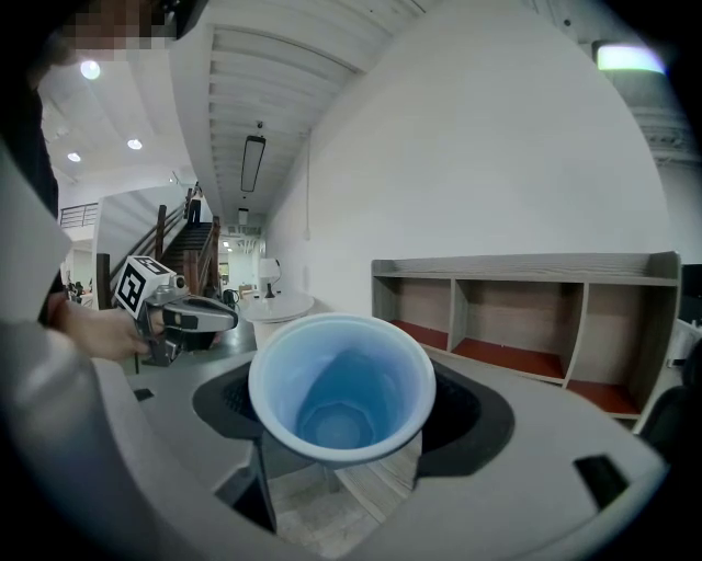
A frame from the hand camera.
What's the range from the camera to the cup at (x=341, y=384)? about 9.9 centimeters
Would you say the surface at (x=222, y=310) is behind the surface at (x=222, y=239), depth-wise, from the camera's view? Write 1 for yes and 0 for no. 0
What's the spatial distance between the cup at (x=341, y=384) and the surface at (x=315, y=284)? about 137.4 centimeters
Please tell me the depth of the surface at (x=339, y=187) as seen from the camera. about 107.8 centimeters
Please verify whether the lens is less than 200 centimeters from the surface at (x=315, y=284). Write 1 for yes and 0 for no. 1
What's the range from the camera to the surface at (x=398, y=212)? about 69.0 centimeters
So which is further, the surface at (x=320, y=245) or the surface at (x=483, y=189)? the surface at (x=320, y=245)
